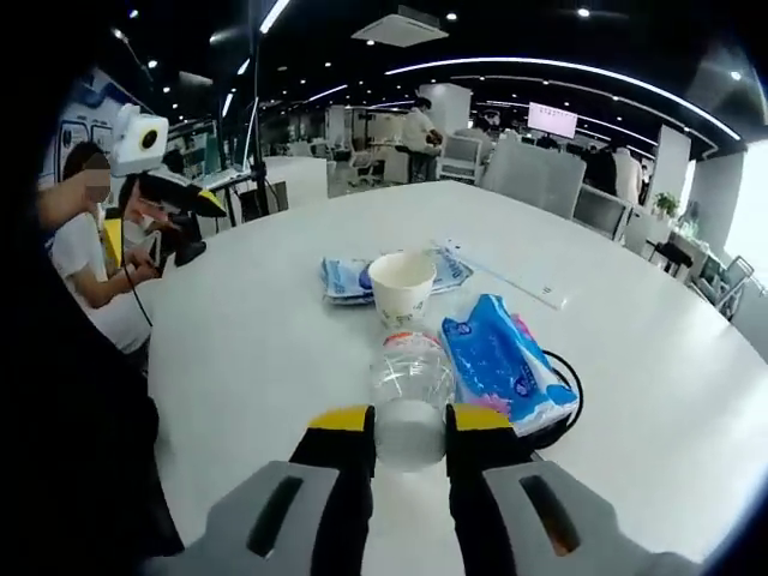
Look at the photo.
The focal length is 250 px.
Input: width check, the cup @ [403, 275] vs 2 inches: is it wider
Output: Yes
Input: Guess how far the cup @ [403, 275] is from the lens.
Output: 11.9 inches
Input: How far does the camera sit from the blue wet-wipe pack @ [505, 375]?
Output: 7.9 inches
